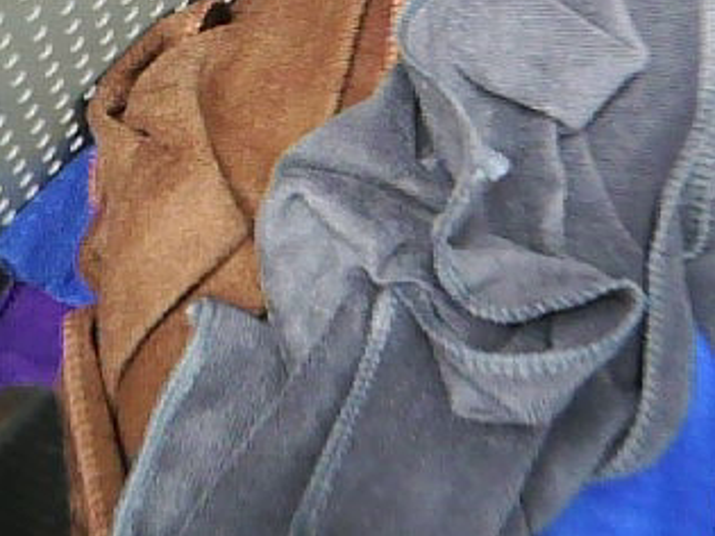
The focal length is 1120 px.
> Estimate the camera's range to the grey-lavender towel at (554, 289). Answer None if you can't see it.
Looks like 31.7 centimeters.
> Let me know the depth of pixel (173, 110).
I'd estimate 32.0 centimeters.
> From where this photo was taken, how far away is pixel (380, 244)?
It's about 32.5 centimeters away.
